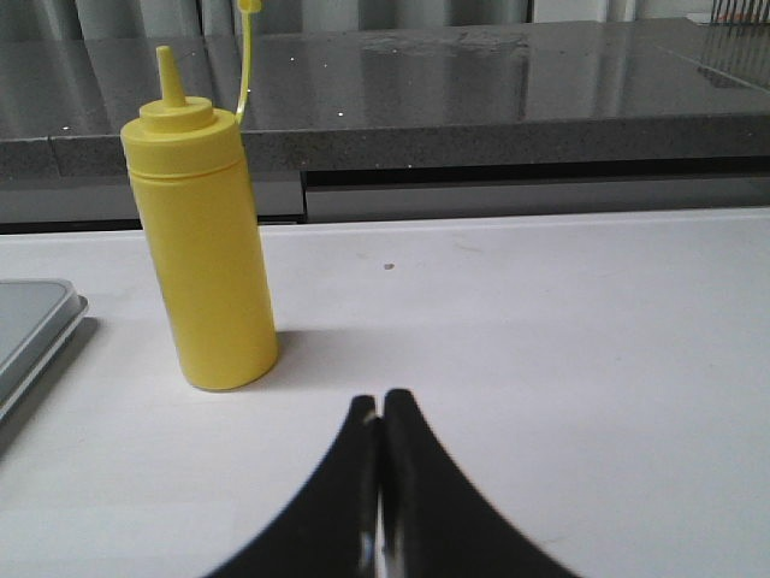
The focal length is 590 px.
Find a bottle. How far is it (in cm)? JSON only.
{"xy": [185, 157], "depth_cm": 30.0}
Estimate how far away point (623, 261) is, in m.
0.50
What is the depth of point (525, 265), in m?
0.50
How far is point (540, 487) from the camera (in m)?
0.30
